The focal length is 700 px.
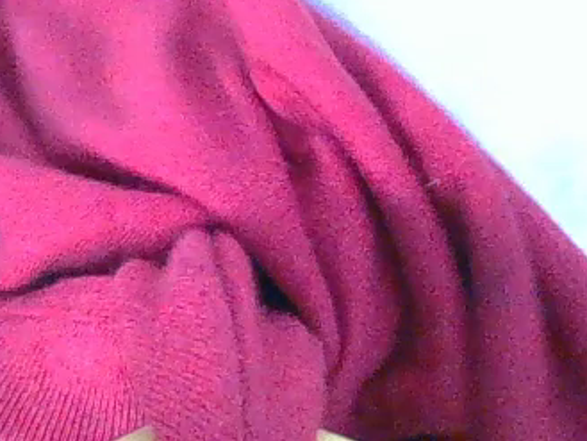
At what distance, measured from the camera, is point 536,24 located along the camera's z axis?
0.280 meters

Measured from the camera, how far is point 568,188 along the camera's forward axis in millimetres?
268

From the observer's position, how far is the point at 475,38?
280mm

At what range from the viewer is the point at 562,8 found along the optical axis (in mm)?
281

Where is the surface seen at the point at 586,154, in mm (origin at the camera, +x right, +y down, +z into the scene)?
(107, -25, 270)

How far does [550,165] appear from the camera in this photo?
270mm

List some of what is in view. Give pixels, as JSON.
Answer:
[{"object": "shirt", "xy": [91, 195]}]

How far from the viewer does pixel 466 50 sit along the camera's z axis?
279 mm

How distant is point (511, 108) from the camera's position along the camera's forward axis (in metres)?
0.274

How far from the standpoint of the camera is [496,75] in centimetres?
27.7

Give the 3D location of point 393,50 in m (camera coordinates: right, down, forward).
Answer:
(0.039, -0.067, 0.281)
